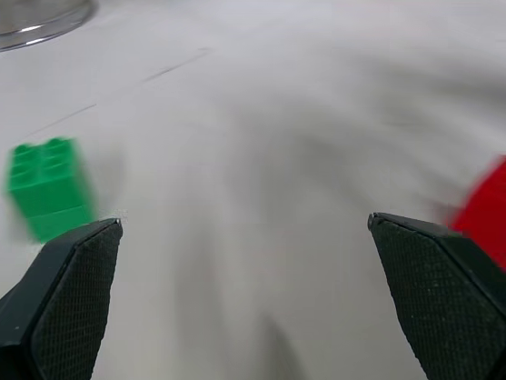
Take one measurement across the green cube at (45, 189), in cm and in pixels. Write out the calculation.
True span ≈ 3.3 cm
Edge pixels: (11, 201), (84, 176)
Apparent span = √((84 - 11)² + (201 - 176)²) = 77 px
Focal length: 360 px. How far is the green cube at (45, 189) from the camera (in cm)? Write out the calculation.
Distance = focal length · true span / apparent span = 360 · 3.3 / 77 = 15.4 cm
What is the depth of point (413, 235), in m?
0.080
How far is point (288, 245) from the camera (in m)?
0.171
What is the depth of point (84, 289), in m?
0.073
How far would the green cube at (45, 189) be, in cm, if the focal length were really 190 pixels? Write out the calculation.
Distance = focal length · true span / apparent span = 190 · 3.3 / 77 = 8.1 cm
